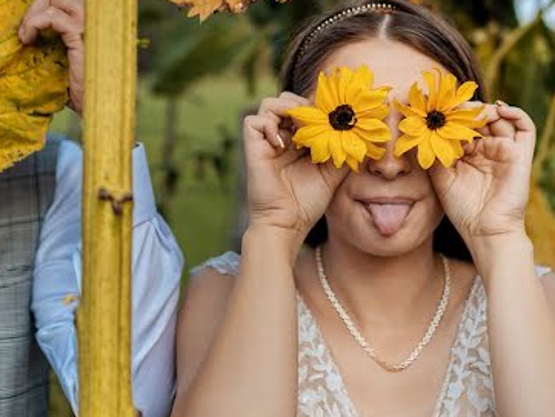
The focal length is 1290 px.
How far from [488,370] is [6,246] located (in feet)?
2.21

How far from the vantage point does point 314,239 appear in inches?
73.5

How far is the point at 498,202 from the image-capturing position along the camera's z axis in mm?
1523

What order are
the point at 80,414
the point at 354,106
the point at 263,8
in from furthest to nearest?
the point at 263,8 > the point at 354,106 > the point at 80,414

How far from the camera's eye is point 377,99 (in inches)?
54.7

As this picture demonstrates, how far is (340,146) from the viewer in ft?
4.55

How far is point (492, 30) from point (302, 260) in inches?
43.8

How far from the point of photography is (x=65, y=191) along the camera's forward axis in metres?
1.87

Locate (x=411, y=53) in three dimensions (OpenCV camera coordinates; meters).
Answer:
(0.17, -0.19, 1.63)

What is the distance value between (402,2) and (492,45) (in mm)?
1088

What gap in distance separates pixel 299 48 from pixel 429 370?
0.46 m

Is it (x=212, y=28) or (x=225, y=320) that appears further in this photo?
(x=212, y=28)

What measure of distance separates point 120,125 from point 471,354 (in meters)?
0.86

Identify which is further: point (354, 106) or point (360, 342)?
point (360, 342)

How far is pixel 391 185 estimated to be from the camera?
60.7 inches

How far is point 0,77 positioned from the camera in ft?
4.23

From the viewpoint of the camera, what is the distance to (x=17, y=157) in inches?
50.9

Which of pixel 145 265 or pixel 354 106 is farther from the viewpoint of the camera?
pixel 145 265

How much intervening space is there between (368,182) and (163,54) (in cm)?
207

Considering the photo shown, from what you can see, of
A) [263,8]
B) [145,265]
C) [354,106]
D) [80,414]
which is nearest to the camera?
[80,414]

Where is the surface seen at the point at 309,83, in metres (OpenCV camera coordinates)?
(0.04, -0.16, 1.67)

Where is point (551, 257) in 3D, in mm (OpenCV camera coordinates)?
(477, 84, 2351)

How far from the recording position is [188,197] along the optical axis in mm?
7706
